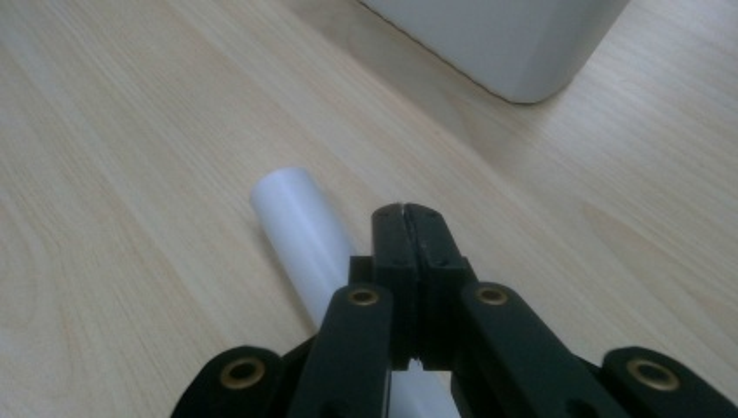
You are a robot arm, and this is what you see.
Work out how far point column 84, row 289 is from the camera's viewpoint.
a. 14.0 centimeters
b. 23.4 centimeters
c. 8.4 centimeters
a
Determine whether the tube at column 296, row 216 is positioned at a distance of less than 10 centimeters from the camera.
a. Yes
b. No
b
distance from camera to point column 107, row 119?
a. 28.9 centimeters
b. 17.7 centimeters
b
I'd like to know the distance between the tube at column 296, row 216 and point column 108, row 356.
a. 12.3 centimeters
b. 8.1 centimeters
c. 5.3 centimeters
b
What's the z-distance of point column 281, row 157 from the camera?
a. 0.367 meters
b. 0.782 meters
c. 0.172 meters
c
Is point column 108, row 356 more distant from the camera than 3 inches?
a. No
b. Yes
b
